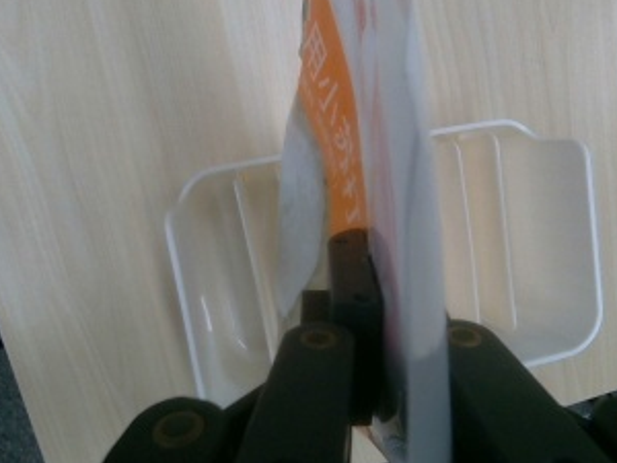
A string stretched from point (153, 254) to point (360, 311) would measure 0.256 m.
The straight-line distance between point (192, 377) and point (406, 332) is 0.287 m.
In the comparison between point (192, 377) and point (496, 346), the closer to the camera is point (496, 346).
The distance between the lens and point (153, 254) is 0.309 m.
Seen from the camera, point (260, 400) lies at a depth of 0.061 m.
